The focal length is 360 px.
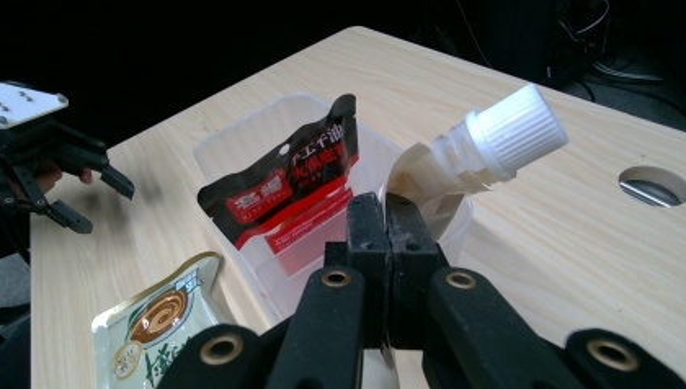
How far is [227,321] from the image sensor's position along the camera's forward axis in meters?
0.300

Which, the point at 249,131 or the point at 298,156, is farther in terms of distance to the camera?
the point at 249,131

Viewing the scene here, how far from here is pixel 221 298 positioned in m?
0.318

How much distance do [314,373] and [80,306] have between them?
1.303 ft

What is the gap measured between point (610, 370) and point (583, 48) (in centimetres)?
176.6

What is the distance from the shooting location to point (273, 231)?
25.3 cm

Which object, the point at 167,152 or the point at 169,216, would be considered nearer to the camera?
the point at 169,216

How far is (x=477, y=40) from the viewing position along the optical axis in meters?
1.390

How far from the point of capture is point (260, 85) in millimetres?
589

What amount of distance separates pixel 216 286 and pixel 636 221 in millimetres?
366

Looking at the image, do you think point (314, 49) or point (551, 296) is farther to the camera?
point (314, 49)

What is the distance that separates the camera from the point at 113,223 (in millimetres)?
419

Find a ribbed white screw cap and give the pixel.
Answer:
(513, 128)

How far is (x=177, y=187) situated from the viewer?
0.442 metres

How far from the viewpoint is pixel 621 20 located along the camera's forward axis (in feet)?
4.521

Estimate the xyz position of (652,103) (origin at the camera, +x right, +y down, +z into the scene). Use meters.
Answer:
(1.171, -0.343, 1.336)

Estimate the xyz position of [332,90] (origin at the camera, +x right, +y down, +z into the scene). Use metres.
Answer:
(-0.016, -0.156, 0.533)

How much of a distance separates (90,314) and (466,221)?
349 millimetres
